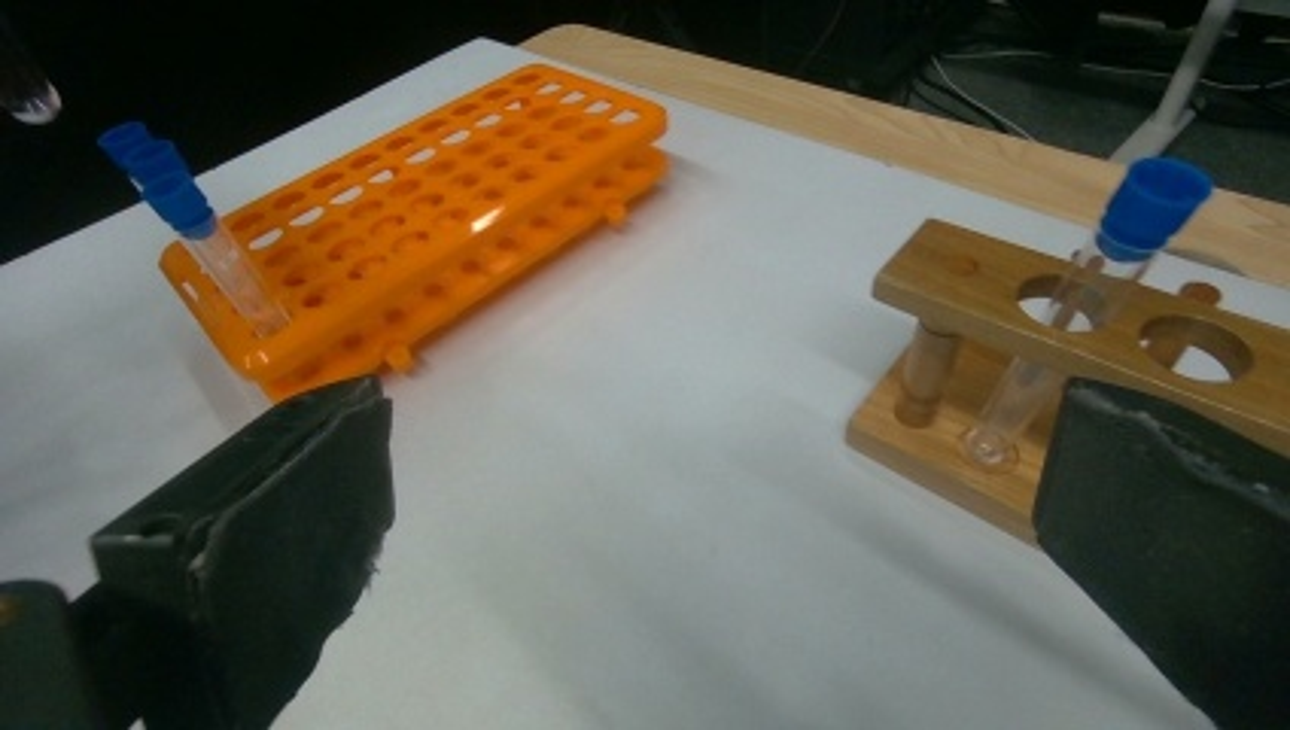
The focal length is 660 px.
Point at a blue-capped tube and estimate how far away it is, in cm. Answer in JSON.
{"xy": [1163, 190], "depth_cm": 14.2}
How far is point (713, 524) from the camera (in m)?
0.238
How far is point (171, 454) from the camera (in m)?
0.296
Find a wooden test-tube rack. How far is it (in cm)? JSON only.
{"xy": [959, 278], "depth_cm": 18.6}
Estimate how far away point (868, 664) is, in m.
0.200
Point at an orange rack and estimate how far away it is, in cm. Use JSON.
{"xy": [381, 241], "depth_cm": 30.2}
